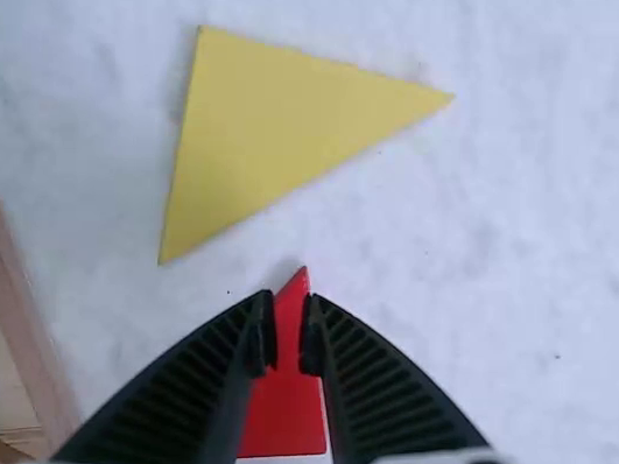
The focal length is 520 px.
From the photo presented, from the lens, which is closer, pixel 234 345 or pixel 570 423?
pixel 234 345

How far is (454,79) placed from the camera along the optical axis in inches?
5.80

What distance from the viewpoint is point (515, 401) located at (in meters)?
0.177

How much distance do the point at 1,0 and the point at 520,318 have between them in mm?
180

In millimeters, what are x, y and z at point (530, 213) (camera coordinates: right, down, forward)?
(66, -5, 157)

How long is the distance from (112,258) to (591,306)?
0.153m

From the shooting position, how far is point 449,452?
83mm

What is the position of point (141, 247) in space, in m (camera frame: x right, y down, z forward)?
(-0.054, 0.005, 0.169)

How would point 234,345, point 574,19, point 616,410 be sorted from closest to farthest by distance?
point 234,345, point 574,19, point 616,410

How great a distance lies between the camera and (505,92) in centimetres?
14.7

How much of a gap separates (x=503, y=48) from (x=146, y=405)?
125 millimetres

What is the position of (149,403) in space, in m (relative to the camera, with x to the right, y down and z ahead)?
(-0.029, 0.031, 0.095)

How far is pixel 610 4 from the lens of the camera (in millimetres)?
139

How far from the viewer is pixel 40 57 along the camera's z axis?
0.153m

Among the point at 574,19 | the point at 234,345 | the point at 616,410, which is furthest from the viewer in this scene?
the point at 616,410

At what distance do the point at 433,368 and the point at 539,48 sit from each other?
0.337ft

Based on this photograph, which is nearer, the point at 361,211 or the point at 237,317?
the point at 237,317

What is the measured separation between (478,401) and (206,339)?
0.351 ft

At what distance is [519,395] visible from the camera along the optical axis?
0.176 meters

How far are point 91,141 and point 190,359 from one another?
0.276ft

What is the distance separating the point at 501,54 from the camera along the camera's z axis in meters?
0.144

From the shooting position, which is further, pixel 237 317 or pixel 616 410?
pixel 616 410

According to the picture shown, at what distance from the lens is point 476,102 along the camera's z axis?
0.488 ft
